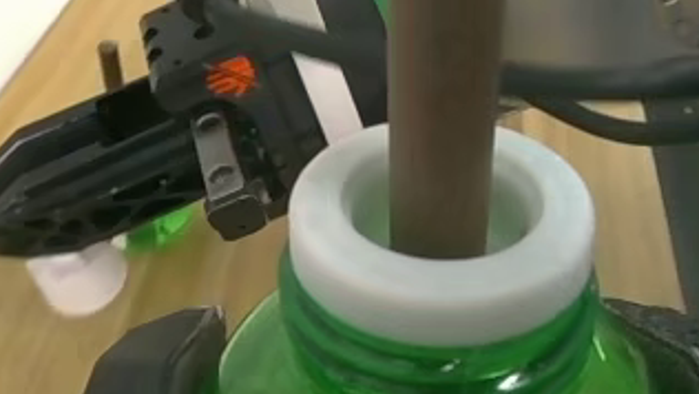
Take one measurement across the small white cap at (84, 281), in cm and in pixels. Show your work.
Actual size ≈ 2.8 cm
Edge pixels: (39, 291), (126, 272)
Size in pixels = √((126 - 39)² + (291 - 272)²) = 89 px
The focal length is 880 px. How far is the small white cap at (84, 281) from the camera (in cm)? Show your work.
Depth = focal length × actual size / size in pixels = 880 × 2.8 / 89 = 27.7 cm
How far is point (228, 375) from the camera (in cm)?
7.6
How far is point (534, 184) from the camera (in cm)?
6.7
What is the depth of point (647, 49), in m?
0.223
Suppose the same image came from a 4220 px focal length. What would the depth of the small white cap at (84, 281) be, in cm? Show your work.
Depth = focal length × actual size / size in pixels = 4220 × 2.8 / 89 = 132.8 cm
